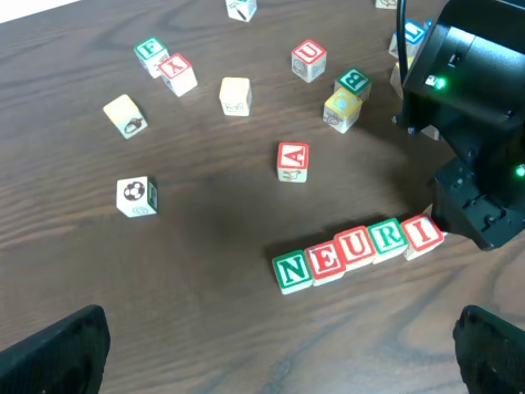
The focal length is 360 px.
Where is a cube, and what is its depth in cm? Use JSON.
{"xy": [136, 194], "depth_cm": 34.9}
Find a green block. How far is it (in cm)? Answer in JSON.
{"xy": [293, 272], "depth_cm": 31.5}
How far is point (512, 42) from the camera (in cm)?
15.2
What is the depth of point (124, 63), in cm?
45.7
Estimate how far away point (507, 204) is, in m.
0.235
